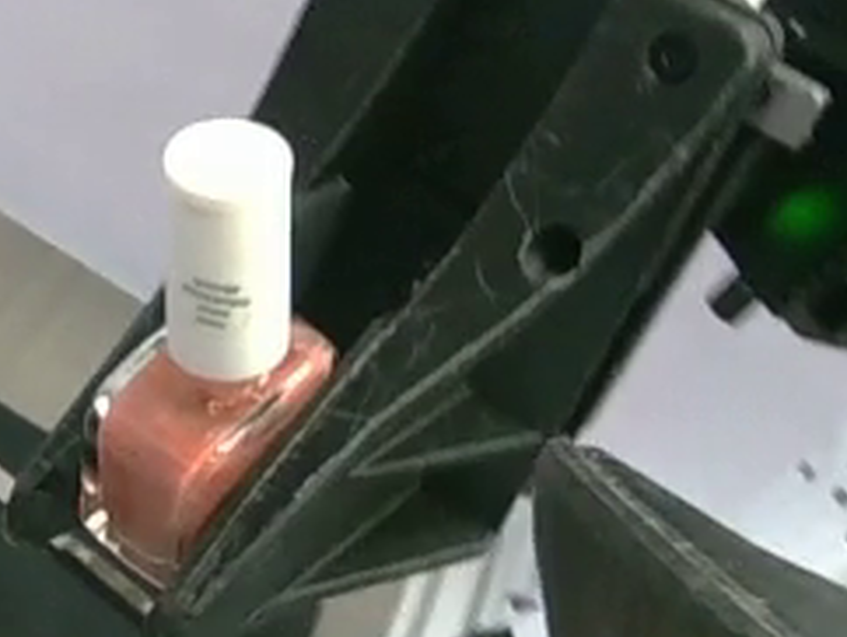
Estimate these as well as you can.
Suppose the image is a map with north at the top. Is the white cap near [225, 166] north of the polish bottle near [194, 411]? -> Yes
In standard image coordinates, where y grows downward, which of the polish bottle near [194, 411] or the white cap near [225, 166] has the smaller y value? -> The white cap
